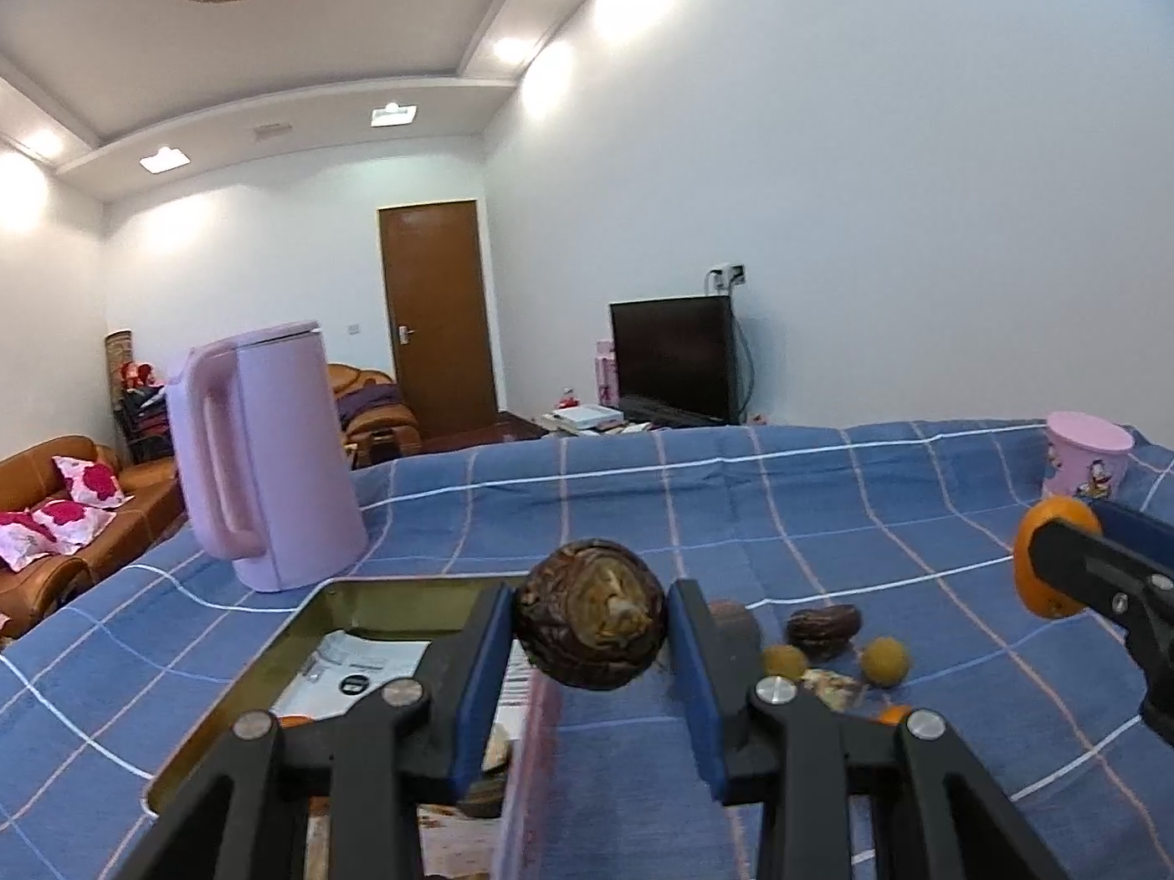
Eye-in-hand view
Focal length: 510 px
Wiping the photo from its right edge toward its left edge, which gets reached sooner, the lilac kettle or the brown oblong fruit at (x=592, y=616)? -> the brown oblong fruit
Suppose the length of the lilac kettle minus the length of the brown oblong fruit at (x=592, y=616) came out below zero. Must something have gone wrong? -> yes
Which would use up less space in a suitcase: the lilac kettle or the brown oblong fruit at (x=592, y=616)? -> the brown oblong fruit
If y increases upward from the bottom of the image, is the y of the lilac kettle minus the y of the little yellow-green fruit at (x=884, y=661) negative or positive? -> positive
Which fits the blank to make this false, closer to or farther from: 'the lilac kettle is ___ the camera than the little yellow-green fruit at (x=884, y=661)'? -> closer to
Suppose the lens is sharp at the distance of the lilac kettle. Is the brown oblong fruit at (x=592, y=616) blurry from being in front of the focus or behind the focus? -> in front of the focus
